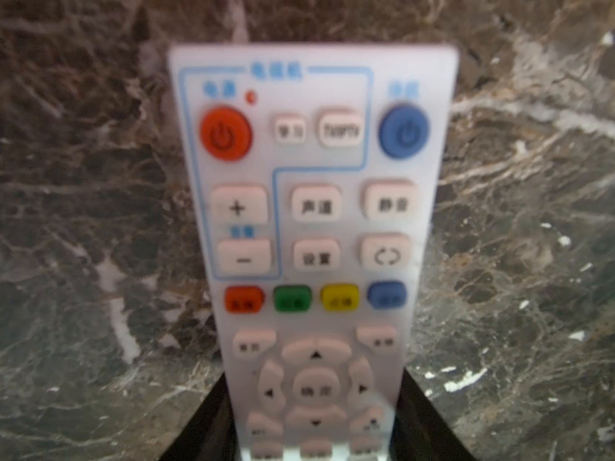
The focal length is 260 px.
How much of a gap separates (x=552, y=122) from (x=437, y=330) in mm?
82

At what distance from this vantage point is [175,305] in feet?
0.298

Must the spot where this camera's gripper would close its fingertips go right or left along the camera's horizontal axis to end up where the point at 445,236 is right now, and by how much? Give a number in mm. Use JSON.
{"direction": "right", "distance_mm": 49}

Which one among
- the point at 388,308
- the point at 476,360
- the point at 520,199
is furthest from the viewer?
the point at 476,360

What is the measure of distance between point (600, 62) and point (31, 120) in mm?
166

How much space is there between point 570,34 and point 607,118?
0.105ft

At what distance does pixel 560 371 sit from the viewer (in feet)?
0.424

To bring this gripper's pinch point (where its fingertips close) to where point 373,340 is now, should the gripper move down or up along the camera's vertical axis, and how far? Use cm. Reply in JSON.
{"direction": "up", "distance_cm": 2.1}

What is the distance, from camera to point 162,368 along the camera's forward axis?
0.326ft

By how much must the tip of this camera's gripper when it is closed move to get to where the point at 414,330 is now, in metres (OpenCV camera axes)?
(0.043, -0.009, 0.012)

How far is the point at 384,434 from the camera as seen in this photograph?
83 millimetres

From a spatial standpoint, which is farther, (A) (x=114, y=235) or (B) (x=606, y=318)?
(B) (x=606, y=318)

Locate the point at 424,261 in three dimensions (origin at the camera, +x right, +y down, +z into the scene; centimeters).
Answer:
(4.4, 1.0, 9.6)

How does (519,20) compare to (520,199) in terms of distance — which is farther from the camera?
(520,199)

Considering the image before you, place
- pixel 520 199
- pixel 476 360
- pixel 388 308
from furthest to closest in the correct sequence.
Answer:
1. pixel 476 360
2. pixel 520 199
3. pixel 388 308

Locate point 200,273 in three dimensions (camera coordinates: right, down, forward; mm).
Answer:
(-36, 13, 87)

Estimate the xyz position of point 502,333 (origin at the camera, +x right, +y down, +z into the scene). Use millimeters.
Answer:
(87, 43, 115)

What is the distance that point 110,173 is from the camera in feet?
0.242

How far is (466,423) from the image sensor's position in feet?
0.440

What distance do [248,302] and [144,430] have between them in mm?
92

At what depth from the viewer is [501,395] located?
0.427ft

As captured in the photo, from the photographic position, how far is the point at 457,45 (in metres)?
0.072

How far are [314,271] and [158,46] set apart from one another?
0.065 m

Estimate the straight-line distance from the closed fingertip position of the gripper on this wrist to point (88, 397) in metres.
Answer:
0.083

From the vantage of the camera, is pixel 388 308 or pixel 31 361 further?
pixel 31 361

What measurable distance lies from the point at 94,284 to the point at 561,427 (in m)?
0.238

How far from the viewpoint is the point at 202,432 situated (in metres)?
0.064
